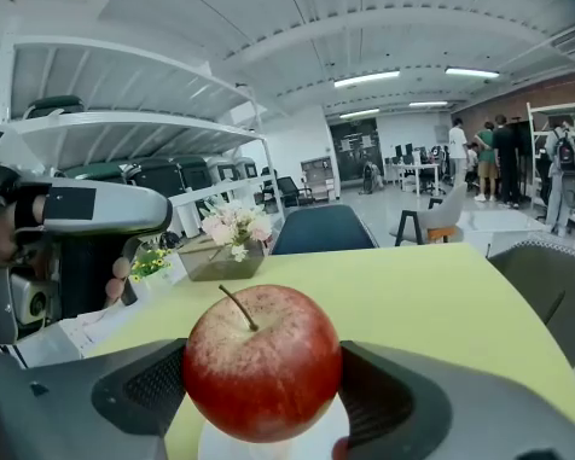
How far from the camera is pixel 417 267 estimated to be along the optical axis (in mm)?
342

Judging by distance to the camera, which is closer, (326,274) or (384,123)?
(326,274)

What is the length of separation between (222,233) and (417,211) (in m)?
1.20

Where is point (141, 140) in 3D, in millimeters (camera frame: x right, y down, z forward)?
(-834, -564, 844)

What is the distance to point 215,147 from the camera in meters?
1.66

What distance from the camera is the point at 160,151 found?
1152mm

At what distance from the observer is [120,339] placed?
260 millimetres

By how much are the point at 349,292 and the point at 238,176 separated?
152.7cm

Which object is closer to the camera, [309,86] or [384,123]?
[309,86]

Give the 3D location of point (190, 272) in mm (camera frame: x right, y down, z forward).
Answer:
(-271, 115, 456)

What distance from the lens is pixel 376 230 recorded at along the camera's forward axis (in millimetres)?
2739

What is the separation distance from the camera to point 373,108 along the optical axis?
4.73 meters

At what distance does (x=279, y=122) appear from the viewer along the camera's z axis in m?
4.95

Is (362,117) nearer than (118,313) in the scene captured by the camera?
No

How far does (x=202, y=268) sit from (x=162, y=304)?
0.476ft

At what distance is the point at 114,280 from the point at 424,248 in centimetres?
55.5

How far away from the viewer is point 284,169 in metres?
5.32
